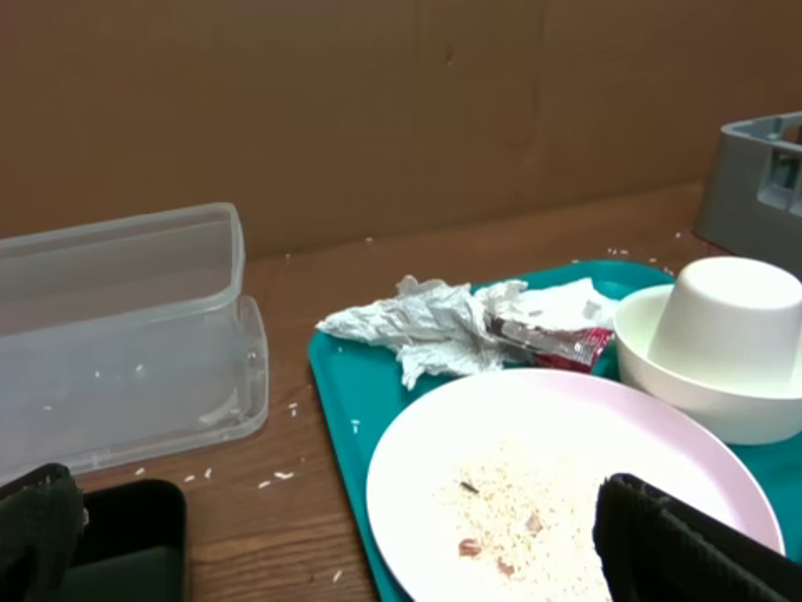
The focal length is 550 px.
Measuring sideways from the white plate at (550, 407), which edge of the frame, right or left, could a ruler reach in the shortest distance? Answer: right
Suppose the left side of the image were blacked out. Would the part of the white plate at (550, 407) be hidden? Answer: no
